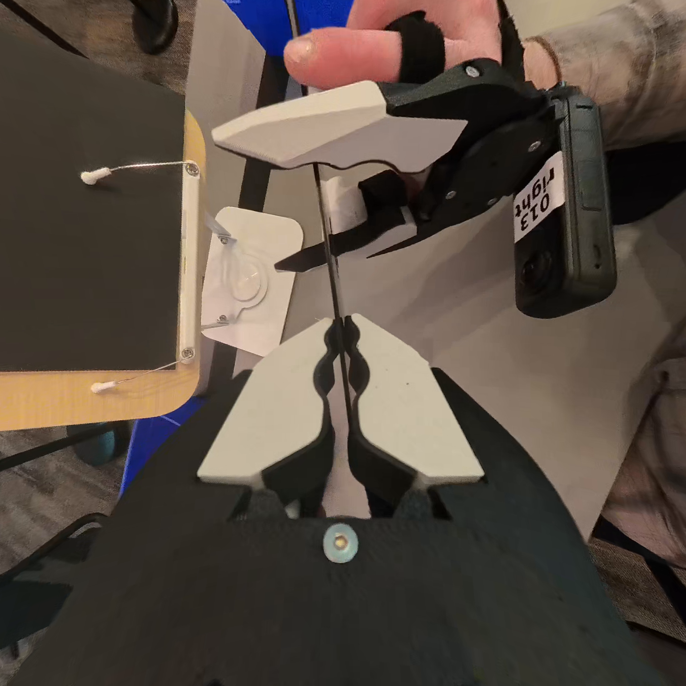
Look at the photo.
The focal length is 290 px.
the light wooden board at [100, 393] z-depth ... 296 mm
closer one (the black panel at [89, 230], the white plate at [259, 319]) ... The black panel
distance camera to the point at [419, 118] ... 112 mm
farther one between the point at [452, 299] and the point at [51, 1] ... The point at [51, 1]
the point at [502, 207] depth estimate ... 372 mm
